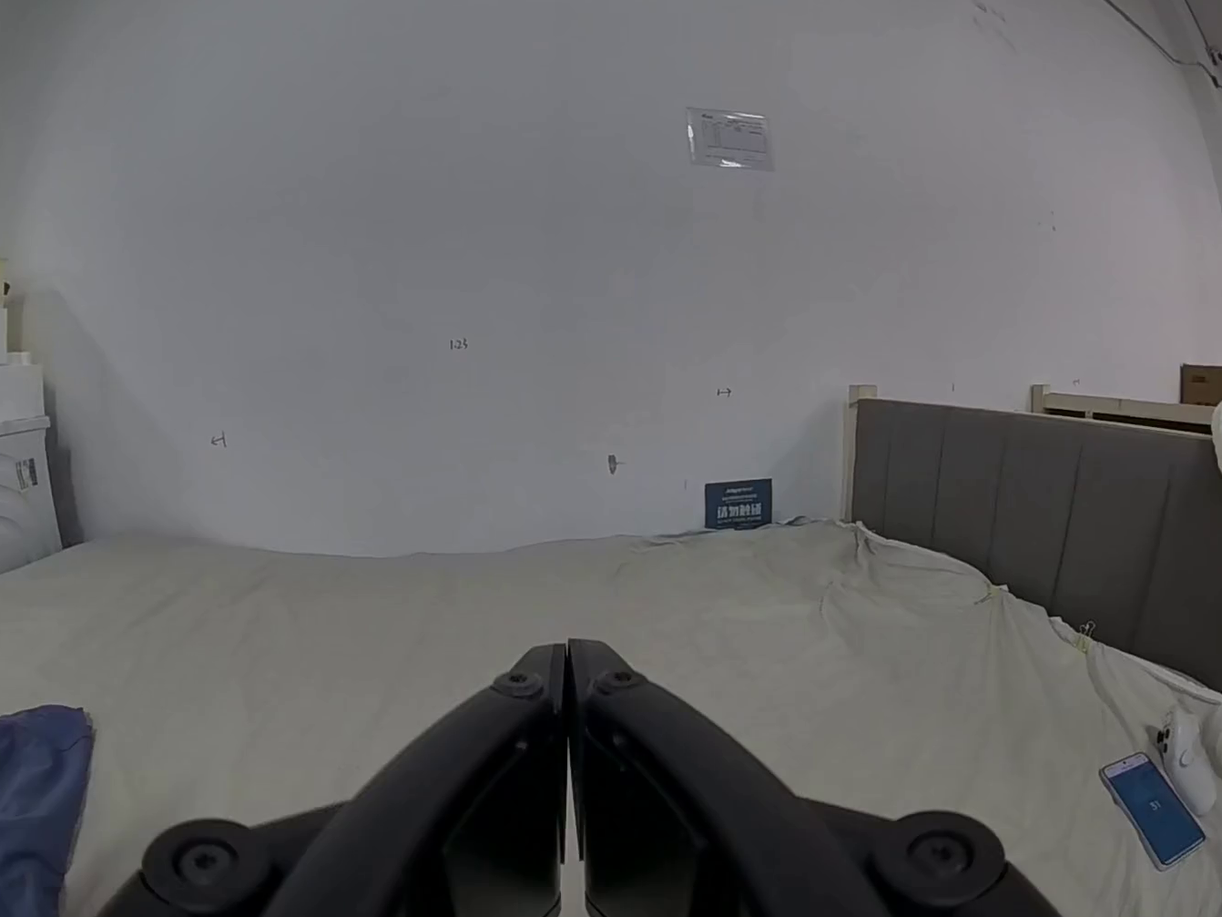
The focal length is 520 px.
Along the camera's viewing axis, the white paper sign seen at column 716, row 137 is 45 inches out.
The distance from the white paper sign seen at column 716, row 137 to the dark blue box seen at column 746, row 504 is 36 inches.
